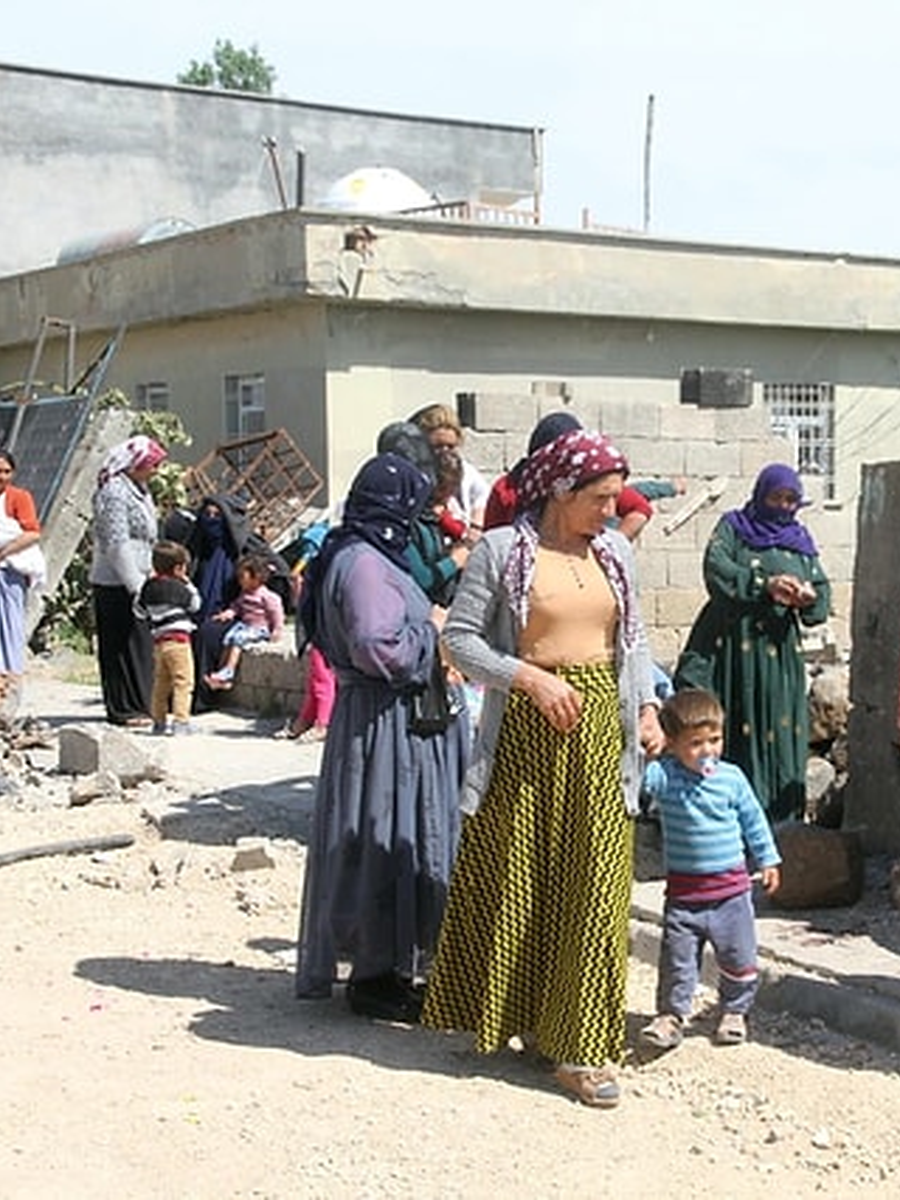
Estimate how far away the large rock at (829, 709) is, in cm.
934.4
